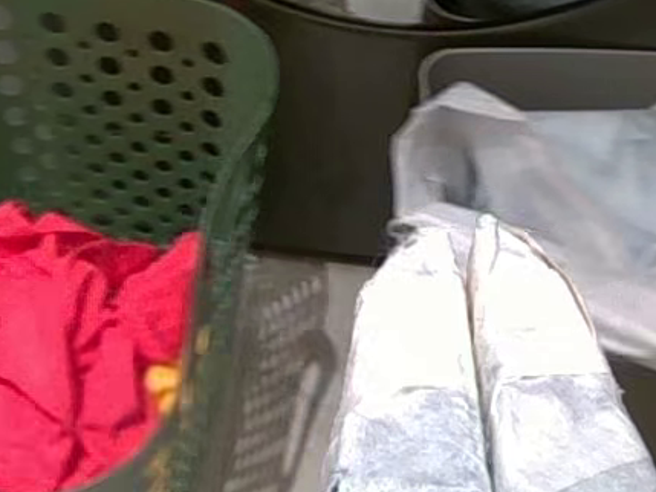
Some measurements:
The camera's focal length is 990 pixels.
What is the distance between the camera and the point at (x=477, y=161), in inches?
23.9 in.
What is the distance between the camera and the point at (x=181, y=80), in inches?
29.1 in.
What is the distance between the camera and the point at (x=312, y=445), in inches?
32.7 in.
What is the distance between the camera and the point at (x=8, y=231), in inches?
28.4 in.
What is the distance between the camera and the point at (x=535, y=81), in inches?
28.2 in.
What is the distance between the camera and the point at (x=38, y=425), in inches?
23.9 in.
